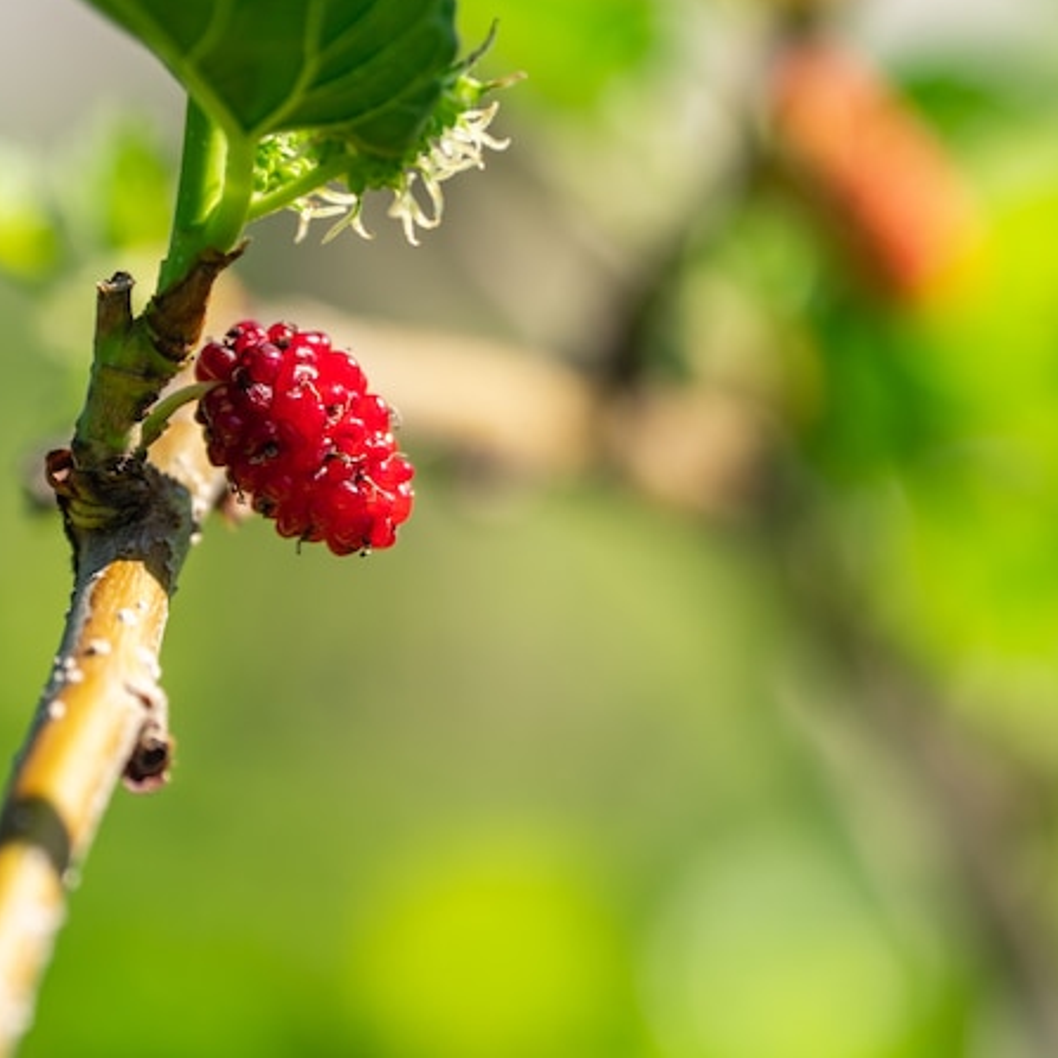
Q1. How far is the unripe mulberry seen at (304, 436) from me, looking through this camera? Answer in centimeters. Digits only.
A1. 22.1

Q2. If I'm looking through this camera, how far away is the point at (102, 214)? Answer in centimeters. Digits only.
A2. 33.1

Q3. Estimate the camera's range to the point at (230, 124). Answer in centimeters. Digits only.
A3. 21.0

